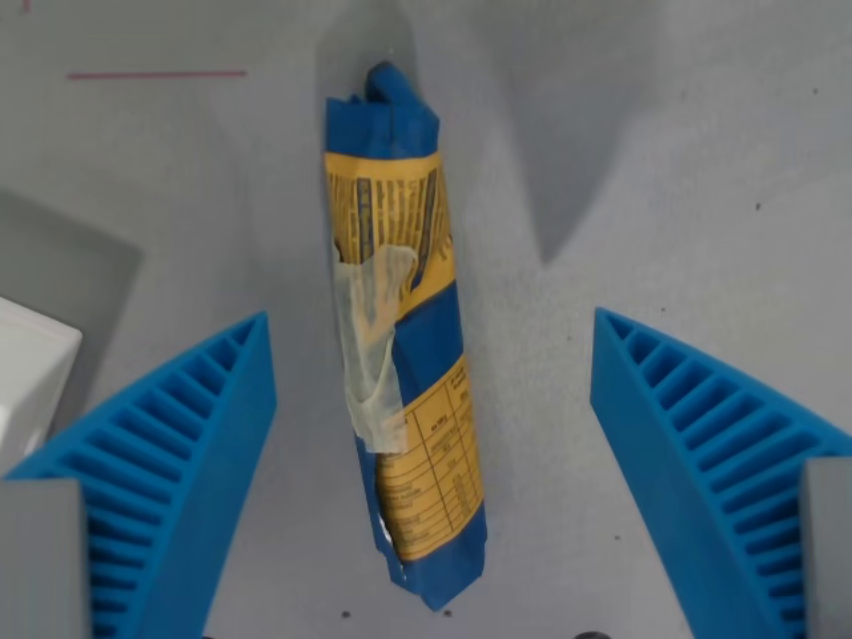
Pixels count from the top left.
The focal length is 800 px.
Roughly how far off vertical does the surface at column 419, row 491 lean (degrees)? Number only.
62
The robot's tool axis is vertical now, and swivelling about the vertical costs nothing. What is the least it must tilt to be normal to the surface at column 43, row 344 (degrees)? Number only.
86
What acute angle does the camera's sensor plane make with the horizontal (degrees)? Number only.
25
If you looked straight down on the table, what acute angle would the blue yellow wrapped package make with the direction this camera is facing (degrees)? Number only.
6
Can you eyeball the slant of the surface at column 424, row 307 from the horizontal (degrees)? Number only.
49
